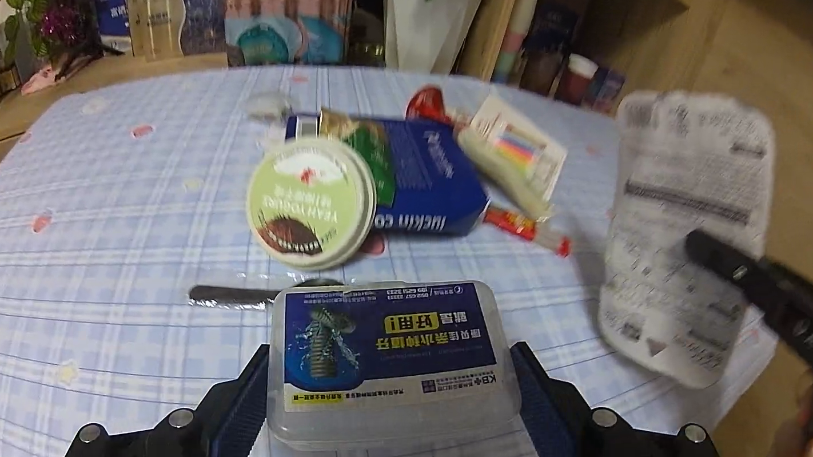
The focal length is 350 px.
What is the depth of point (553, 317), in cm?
24.1
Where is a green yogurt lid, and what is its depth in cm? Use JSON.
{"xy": [312, 199], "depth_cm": 21.1}
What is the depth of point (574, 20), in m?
0.678
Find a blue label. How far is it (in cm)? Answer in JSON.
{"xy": [343, 341], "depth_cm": 10.4}
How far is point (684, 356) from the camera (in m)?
0.162
